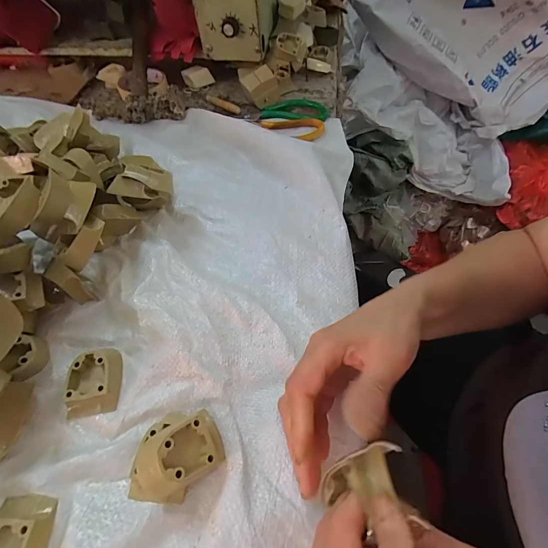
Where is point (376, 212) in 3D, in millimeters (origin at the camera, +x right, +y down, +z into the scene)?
(316, -192, 994)

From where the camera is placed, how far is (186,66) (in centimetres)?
56.1

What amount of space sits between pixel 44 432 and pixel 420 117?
1.083 m

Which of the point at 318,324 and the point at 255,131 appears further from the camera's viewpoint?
the point at 255,131

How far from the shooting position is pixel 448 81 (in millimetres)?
897

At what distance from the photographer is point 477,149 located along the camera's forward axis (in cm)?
100.7

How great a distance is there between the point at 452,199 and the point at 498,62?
1.550 feet

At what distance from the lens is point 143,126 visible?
0.516 m

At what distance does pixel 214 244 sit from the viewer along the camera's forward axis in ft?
1.221

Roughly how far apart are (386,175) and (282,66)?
465 mm

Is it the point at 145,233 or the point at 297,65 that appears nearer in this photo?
the point at 145,233

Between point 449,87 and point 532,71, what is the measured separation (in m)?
0.334

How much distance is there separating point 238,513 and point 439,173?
1034mm

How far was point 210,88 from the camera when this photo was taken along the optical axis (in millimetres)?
574

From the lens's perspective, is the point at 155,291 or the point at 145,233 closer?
the point at 155,291

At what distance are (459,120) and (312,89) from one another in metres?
0.696

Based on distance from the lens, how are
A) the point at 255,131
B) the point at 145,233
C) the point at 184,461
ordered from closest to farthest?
1. the point at 184,461
2. the point at 145,233
3. the point at 255,131

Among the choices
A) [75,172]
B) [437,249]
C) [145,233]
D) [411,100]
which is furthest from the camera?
[437,249]

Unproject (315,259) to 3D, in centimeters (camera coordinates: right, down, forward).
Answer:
(4.5, -1.6, 35.4)

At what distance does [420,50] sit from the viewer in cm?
86.6

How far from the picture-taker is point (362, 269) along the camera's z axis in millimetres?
1206

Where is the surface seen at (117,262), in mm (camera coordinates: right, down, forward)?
(-168, -13, 361)

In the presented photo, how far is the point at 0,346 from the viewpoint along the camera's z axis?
0.255 metres
